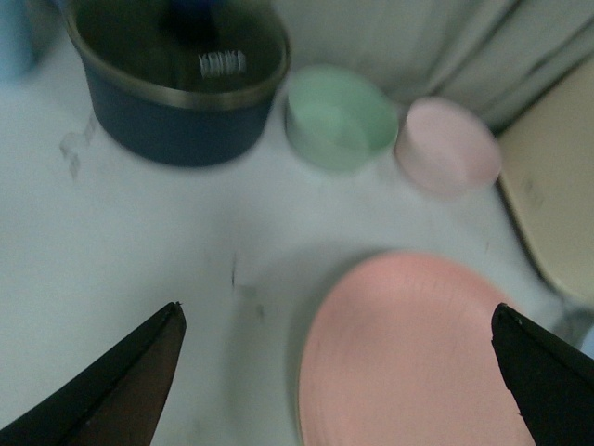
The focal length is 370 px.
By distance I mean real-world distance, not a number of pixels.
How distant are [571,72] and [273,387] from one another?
1.402ft

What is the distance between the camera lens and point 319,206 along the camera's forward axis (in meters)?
0.35

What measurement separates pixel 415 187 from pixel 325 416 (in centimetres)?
25.3

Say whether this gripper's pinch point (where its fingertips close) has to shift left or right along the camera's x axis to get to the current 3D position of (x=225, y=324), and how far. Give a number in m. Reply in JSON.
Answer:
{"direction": "left", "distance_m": 0.060}

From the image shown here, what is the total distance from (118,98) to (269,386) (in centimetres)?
21.7

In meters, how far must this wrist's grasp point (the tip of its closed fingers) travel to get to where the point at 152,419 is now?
0.05

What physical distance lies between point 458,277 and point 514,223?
0.16 m

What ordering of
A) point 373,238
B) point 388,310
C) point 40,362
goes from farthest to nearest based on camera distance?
1. point 373,238
2. point 388,310
3. point 40,362

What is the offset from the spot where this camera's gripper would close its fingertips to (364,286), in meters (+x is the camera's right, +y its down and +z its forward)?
(0.043, 0.023, 0.185)

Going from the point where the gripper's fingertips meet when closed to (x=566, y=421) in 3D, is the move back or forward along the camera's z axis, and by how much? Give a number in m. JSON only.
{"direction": "back", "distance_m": 0.026}

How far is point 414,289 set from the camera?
1.015 ft

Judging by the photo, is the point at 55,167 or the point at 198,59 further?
the point at 55,167

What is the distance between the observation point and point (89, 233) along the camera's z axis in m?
0.27

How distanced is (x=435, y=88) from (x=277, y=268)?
0.929 feet

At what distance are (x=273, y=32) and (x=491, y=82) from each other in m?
0.26

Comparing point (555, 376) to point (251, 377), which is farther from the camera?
point (251, 377)

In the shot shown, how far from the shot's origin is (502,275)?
0.37 m

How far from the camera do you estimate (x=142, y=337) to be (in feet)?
0.27

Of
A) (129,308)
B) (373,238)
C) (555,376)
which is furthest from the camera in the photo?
(373,238)

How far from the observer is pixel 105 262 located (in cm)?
26.0

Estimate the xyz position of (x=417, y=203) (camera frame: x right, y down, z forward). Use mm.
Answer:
(126, -27, 388)

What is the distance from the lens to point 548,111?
0.40 m

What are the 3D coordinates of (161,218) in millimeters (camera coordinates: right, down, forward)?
(-106, -8, 291)

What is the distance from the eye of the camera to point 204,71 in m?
0.25

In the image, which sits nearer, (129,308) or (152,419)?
(152,419)

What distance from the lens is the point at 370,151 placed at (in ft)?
1.19

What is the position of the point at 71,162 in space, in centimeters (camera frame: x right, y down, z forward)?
(-17.9, -5.3, 29.3)
